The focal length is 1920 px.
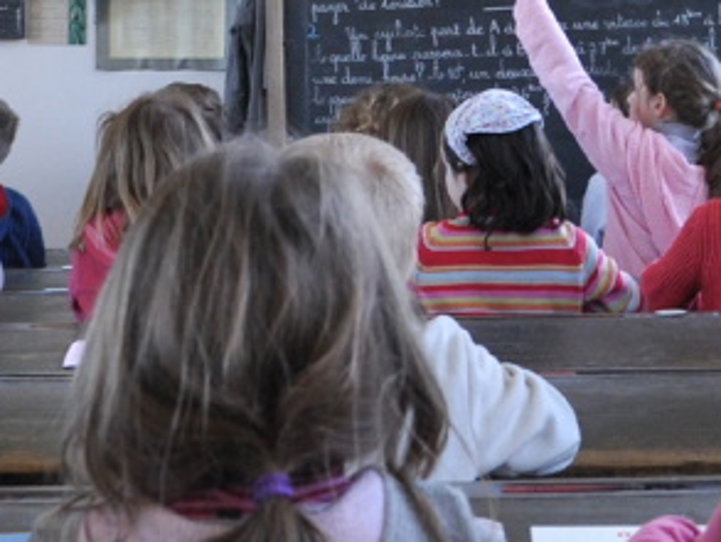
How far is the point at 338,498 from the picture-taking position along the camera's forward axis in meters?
1.07

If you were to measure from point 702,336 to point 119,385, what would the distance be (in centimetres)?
141

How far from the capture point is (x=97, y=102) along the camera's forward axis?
618 cm

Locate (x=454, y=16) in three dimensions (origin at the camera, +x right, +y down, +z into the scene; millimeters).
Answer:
(225, -616, 4602)

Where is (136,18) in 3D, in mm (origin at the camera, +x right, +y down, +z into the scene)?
(-728, -819, 6166)

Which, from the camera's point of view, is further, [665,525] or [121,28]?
[121,28]

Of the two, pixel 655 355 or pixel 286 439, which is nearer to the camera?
pixel 286 439

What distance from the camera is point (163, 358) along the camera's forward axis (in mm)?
1055

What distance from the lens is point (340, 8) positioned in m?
4.63

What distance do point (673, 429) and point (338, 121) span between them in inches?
77.6

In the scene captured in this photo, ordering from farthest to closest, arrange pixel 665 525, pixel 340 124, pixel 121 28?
pixel 121 28
pixel 340 124
pixel 665 525

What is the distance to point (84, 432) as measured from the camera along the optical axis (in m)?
1.07

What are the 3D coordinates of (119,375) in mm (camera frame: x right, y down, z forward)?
(-134, 57, 1063)

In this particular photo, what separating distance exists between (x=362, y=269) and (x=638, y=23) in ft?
11.6

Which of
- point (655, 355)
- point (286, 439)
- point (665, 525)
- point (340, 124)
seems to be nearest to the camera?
point (286, 439)

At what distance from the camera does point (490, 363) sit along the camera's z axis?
164 centimetres

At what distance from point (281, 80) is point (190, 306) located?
3.62 meters

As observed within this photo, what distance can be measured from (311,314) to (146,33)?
17.1ft

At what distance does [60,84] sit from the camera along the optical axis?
617cm

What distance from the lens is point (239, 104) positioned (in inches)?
205

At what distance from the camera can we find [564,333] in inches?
92.2

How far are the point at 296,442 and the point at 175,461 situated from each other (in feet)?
0.22
